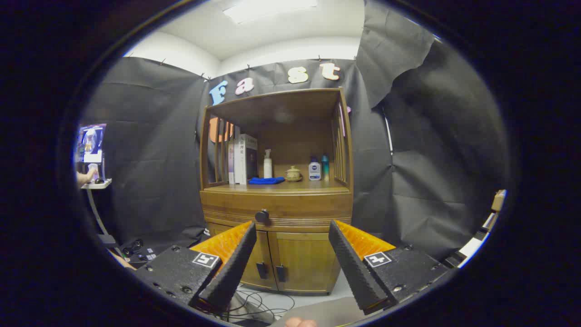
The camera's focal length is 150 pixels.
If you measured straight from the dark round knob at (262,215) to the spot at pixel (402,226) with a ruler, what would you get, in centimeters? approx. 78.2 centimeters
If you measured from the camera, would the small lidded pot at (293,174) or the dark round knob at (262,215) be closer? the dark round knob
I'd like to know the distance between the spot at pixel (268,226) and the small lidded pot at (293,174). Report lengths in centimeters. approx. 33.4 centimeters
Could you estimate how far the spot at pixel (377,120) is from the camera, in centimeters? approx. 90.9 centimeters
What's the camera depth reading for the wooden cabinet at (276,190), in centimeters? approx. 47.5 centimeters
